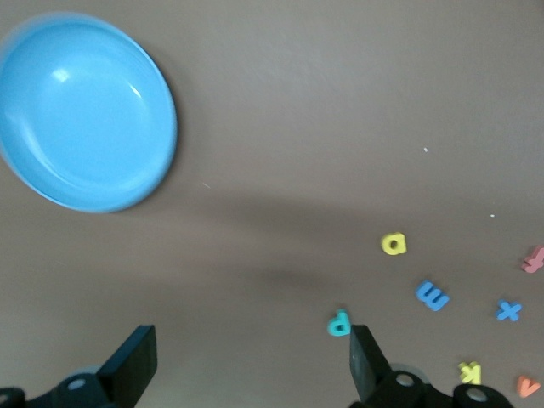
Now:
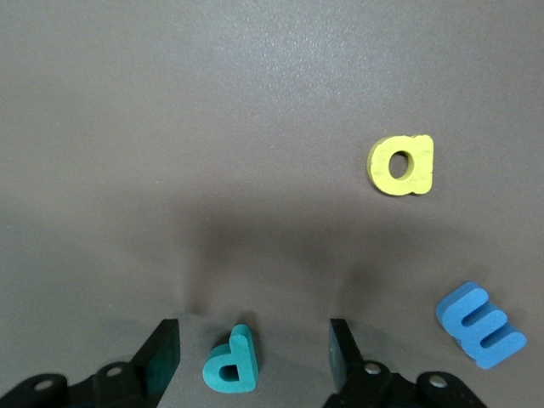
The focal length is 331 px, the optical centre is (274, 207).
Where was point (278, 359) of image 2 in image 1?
[356, 322]
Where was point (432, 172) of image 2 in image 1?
[405, 245]
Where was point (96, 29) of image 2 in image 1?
[277, 212]
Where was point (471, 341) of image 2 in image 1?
[429, 303]
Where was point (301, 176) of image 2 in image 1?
[358, 252]
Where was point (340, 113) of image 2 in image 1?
[369, 229]
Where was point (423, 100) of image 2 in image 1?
[398, 221]
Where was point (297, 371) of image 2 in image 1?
[364, 325]
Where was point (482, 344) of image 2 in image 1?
[434, 303]
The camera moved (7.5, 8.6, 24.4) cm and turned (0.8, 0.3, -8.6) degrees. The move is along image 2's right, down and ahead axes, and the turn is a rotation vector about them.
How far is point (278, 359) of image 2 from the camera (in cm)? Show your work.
Match in image 1: (356, 322)
Lens distortion: small
With the camera's turn undone = (356, 322) rotated by (-0.8, -0.3, 8.6) degrees = (336, 338)
Parallax in x = 336 − 278 = 58 px
Pixels from centre = 336 − 274 = 62 px
Depth = (focal length × move right − pixels from centre × move ahead) ÷ parallax = (331 × 7.5 − 62 × 24.4) ÷ 58 = (2482.5 − 1512.8) ÷ 58 = 969.7 ÷ 58 = 16.7 cm
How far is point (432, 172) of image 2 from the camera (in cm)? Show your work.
Match in image 1: (405, 245)
Lens distortion: small
With the camera's turn undone = (405, 245) rotated by (-0.8, -0.3, 8.6) degrees = (396, 269)
Parallax in y = 269 − 172 = 97 px
Pixels from centre = 269 − 207 = 62 px
Depth = (focal length × move down − pixels from centre × move ahead) ÷ parallax = (331 × 8.6 − 62 × 24.4) ÷ 97 = (2846.6 − 1512.8) ÷ 97 = 1333.8 ÷ 97 = 13.8 cm
